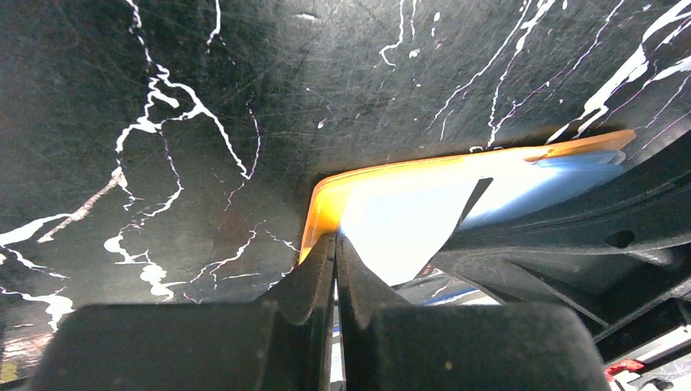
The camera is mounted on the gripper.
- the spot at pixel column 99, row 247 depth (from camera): 11 cm.
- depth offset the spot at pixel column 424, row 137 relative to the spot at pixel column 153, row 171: 3 cm.
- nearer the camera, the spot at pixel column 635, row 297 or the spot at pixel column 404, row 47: The spot at pixel column 404, row 47.
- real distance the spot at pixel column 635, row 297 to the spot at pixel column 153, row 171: 18 cm.
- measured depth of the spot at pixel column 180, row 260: 13 cm.
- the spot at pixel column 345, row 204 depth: 13 cm.
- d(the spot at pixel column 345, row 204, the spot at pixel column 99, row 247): 8 cm.
